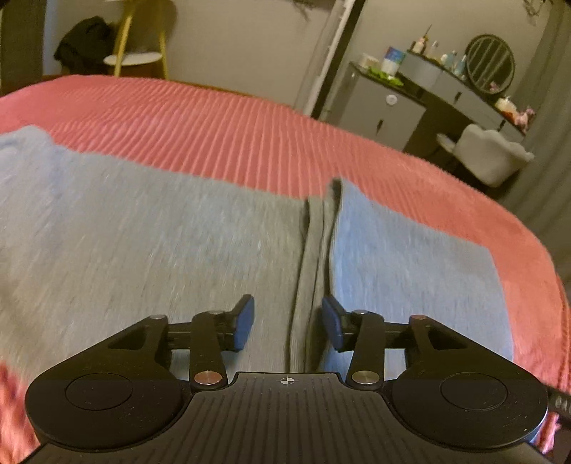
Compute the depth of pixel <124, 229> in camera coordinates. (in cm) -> Around 19 centimetres
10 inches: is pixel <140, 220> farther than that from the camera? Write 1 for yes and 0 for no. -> 0
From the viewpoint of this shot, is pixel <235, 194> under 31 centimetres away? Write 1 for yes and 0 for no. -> 1
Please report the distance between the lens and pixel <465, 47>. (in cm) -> Around 109 centimetres
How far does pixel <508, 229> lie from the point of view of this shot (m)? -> Around 0.48 metres
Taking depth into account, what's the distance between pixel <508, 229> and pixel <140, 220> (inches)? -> Around 28 inches
